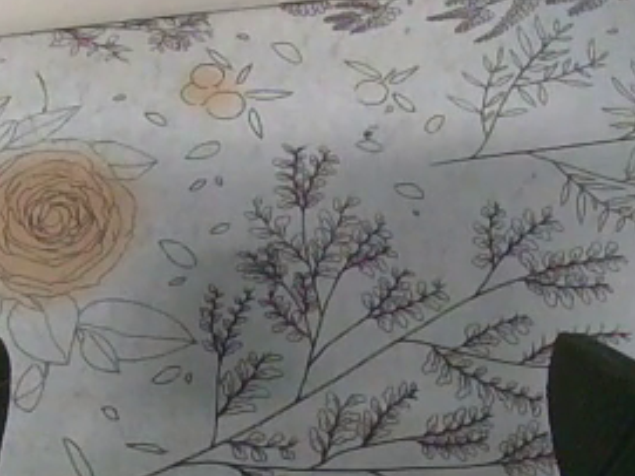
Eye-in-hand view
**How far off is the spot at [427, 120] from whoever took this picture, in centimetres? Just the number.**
22.6

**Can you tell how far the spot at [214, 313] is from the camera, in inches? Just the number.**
7.9

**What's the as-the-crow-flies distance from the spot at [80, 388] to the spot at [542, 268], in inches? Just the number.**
4.2

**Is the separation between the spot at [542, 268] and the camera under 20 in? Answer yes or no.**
Yes

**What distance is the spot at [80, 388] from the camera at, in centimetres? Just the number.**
19.0

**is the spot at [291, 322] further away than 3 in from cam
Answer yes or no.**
Yes

